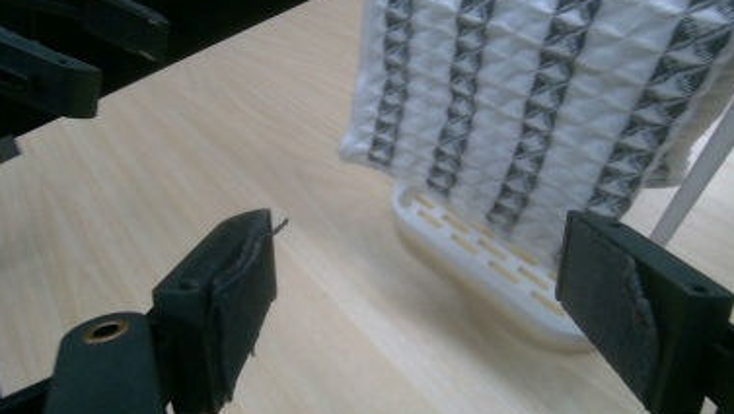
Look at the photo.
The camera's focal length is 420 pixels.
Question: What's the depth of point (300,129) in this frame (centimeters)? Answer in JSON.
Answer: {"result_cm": 40.3}

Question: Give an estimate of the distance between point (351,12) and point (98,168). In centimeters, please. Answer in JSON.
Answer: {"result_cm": 35.3}

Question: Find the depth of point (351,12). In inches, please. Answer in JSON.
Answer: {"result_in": 21.8}

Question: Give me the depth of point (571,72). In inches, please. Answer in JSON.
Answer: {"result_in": 5.7}

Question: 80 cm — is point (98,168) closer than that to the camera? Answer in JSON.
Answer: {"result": true}

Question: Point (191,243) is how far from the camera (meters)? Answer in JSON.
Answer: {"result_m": 0.327}

